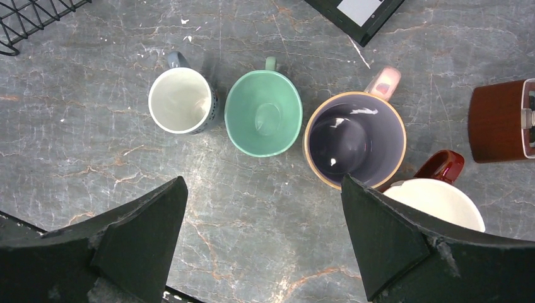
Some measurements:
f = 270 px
- Which horizontal direction does the teal cup at [262, 106] take toward the red handle at [443, 166] in this image, right or left?
- Right
- Which of the brown metronome at [502, 103] and the white cup at [183, 98] is the closer one to the gripper's fingertips?
- The white cup
- When the red handle at [443, 166] is moved to the white cup at [183, 98], is the motion up or down in the image?
- Up
